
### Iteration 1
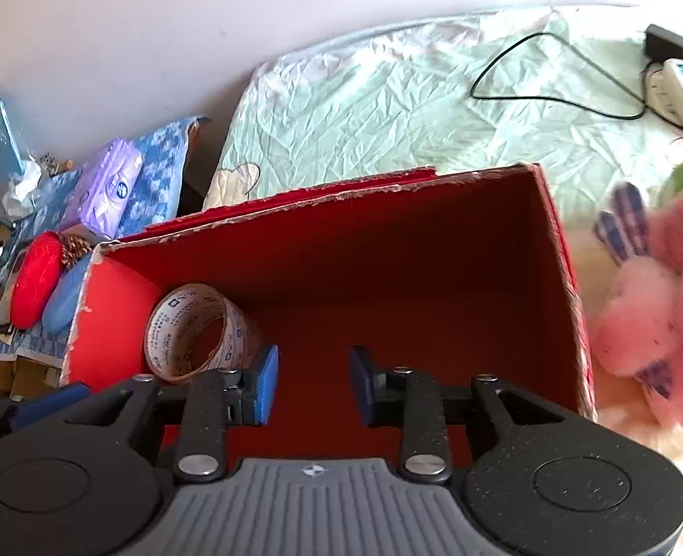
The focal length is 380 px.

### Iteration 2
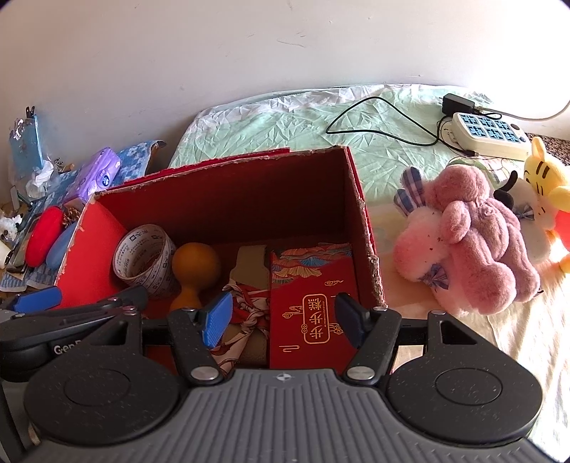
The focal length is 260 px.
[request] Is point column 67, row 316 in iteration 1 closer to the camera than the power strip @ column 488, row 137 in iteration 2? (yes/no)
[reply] No.
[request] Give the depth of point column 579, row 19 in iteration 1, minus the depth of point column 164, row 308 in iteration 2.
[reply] 2.3 inches.
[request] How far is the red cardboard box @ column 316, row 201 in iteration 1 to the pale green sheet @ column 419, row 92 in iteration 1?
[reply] Roughly 10.9 inches.
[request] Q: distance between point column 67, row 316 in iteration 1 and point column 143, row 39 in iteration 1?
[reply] Roughly 17.5 inches.
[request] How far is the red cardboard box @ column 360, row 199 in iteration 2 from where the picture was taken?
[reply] Roughly 7.0 inches.
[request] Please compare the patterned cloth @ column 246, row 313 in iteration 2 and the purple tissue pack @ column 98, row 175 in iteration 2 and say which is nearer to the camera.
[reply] The patterned cloth.
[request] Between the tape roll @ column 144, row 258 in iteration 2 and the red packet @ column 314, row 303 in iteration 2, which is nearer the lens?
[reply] The red packet.
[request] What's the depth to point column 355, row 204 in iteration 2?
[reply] Roughly 7.6 inches.
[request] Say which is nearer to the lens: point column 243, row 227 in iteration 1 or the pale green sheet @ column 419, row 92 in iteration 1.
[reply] Point column 243, row 227 in iteration 1.
